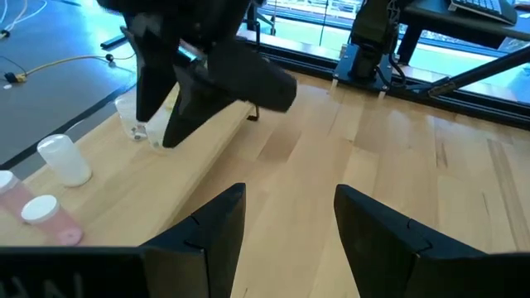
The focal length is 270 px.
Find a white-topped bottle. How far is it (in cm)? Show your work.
Position in the image: (58, 150)
Endpoints: (47, 137), (83, 183)
Size in pixels = sqrt((83 - 47)^2 + (183 - 137)^2) = 58 px
Physical size: about 6.7 cm
Distance from the camera = focal length * physical size / size in pixels = 270 * 6.7 / 58 = 31.2 cm
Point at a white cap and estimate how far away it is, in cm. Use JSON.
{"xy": [41, 208], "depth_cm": 24.0}
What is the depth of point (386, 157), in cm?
46.0
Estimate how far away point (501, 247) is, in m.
0.352
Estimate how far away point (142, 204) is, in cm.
32.0
